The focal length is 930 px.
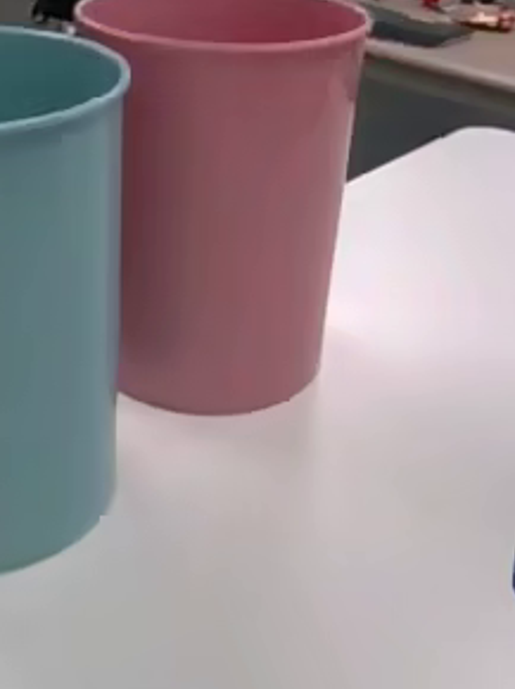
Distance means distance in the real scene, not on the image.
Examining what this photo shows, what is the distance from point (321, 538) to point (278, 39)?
302mm

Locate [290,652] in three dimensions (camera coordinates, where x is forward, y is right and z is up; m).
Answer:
(0.416, 0.014, -0.133)

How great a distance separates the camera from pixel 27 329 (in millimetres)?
377

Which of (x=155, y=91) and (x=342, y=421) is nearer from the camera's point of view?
(x=155, y=91)

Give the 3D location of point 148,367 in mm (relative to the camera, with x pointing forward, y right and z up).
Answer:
(554, -65, -13)

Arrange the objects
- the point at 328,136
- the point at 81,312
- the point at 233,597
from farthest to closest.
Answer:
the point at 328,136
the point at 233,597
the point at 81,312

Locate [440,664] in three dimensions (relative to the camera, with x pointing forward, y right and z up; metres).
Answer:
(0.419, 0.078, -0.137)

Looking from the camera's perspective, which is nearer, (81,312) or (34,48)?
(81,312)

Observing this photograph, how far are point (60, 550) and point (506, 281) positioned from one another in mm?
431

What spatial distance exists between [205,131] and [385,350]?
0.775ft

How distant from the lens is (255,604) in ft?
1.44

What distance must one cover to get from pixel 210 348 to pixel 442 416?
150mm

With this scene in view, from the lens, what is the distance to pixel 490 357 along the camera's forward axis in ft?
2.10

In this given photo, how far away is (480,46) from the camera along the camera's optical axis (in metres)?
1.79

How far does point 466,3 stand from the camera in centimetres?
208.6

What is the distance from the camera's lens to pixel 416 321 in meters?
0.68

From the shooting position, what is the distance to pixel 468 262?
76.5 cm

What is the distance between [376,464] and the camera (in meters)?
0.54

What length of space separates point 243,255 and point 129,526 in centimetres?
15.5

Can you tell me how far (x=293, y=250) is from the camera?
1.715ft

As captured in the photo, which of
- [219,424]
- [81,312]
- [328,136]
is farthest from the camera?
[219,424]

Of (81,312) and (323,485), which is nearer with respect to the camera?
(81,312)

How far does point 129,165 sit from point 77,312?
0.409 ft
